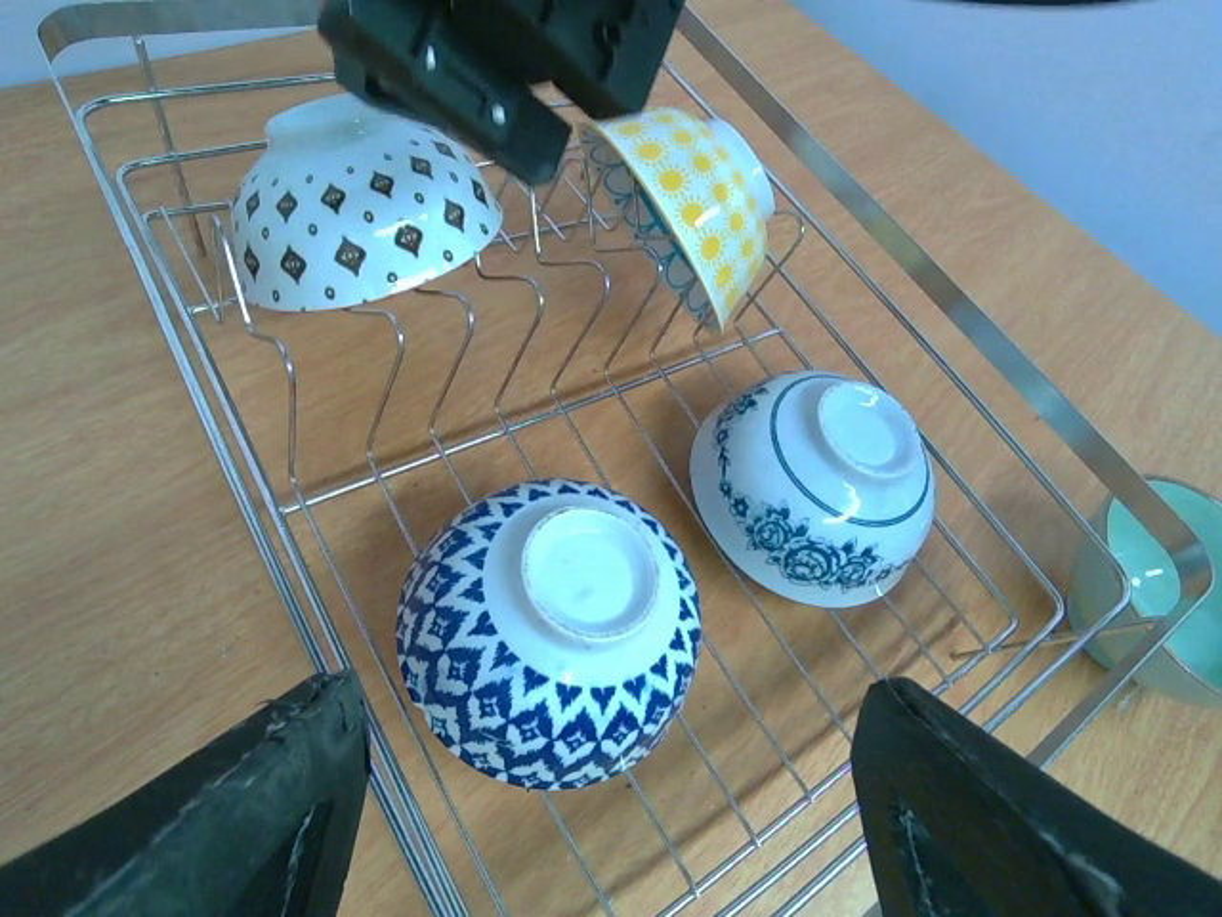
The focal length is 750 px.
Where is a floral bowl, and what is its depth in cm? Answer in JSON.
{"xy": [812, 472], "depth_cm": 30.7}
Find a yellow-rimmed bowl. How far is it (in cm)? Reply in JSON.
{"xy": [684, 180], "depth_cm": 31.2}
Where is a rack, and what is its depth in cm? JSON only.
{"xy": [545, 362], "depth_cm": 39.5}
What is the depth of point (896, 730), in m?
0.082
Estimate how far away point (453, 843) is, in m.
0.267
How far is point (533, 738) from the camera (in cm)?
23.9
